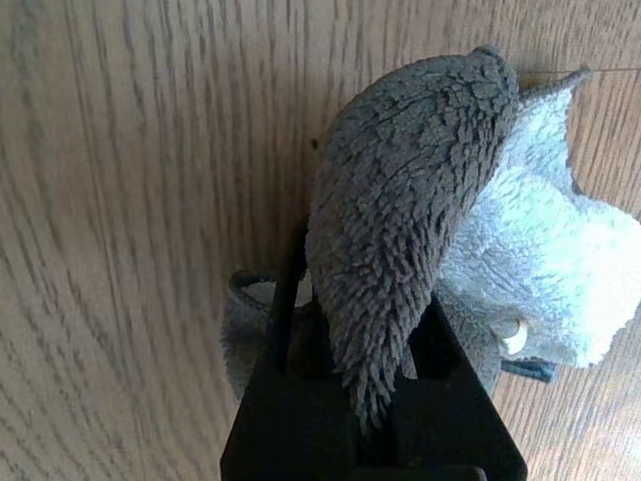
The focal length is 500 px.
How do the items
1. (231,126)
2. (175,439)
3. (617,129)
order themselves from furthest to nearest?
(617,129), (175,439), (231,126)

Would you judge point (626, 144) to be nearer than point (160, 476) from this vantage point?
No

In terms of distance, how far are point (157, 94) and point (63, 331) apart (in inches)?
2.91

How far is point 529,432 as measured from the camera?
280mm

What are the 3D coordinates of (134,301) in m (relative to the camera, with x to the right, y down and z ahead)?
(-0.057, 0.019, 0.149)

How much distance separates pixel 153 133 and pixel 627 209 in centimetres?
22.6

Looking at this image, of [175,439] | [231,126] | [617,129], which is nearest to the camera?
[231,126]

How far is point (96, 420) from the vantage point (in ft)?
0.52

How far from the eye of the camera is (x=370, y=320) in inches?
3.35

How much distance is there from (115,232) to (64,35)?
0.05 m

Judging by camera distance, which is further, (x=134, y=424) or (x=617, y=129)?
(x=617, y=129)

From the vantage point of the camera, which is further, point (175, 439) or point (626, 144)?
point (626, 144)

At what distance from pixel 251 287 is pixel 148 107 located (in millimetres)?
63

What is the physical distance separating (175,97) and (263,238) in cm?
5.1

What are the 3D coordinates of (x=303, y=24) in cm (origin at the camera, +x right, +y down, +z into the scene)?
(-0.5, -6.2, 14.4)

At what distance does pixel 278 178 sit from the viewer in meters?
0.16

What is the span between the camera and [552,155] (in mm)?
184

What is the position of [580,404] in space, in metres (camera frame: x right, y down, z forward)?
(0.154, 0.097, 0.295)

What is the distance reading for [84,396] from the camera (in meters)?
0.15

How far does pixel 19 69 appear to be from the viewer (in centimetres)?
11.6

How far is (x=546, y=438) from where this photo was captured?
0.29 m

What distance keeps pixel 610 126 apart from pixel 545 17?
67 mm

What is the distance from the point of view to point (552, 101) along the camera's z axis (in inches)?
7.11
